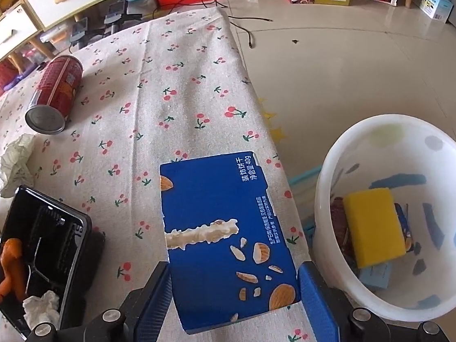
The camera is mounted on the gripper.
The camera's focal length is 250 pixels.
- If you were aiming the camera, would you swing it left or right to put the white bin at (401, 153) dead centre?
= right
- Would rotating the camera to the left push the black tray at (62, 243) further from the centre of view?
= no
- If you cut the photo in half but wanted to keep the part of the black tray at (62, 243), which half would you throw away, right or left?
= right
